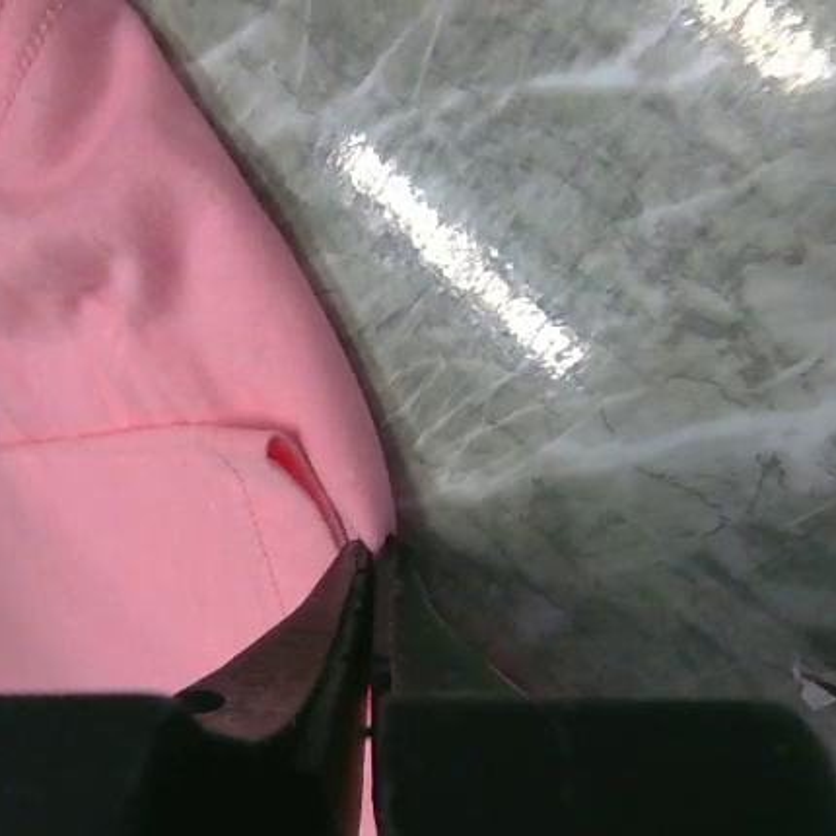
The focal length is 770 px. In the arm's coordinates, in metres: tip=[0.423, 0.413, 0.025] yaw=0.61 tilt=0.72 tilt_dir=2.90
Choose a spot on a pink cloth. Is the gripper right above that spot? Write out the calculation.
Pink cloth: at (148, 461)
Going straight down, the gripper lands at: (388, 548)
Error right in the image ~ -0.057 m
Error up in the image ~ 0.011 m
Image right, in the arm's axes = (cos(yaw), sin(yaw)) = (cos(0.61), sin(0.61)) = (0.820, 0.573)
Image up, in the arm's axes = (-sin(yaw), cos(yaw)) = (-0.573, 0.820)
Move = error right * image right + error up * image up = -0.057 * (0.820, 0.573) + 0.011 * (-0.573, 0.820) = (-0.053, -0.024) m
New position = tip + move = (0.423, 0.413) + (-0.053, -0.024) = (0.370, 0.389) m
Distance to move = sqrt((-0.053)**2 + (-0.024)**2) = 0.058 m
Lined up (within 0.02 m)? 0.058 >= 0.02, so no
